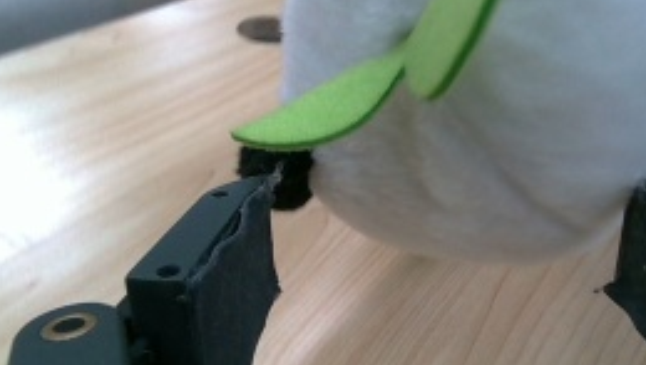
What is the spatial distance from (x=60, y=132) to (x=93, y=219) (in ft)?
0.258

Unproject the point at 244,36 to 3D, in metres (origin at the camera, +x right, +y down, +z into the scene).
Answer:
(-0.058, -0.111, 0.427)

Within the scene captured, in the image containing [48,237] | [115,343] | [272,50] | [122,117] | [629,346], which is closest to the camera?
[115,343]

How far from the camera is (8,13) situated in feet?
5.843

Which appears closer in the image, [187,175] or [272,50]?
[187,175]

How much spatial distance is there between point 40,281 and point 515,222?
0.202 metres

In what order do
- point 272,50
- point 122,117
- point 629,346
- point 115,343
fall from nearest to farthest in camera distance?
point 115,343 < point 629,346 < point 122,117 < point 272,50

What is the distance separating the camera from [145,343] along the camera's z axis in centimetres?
7.2

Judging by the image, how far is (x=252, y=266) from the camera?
0.090m

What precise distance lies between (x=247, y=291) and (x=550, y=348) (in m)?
0.179

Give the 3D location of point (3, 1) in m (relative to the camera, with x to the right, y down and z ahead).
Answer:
(-0.950, -0.544, 1.779)

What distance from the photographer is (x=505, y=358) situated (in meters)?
0.215

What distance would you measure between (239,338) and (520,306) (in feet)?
0.608

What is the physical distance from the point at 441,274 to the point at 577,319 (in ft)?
0.215

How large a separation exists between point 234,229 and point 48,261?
0.641 feet

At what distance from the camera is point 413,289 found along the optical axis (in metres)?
0.242

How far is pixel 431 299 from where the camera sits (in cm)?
23.8

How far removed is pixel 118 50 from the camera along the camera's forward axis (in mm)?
397

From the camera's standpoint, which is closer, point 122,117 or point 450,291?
point 450,291

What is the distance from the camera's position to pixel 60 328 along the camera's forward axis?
0.236 ft

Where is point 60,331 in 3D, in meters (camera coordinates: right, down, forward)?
(-0.033, 0.019, 0.071)

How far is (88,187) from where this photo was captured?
28.8 cm
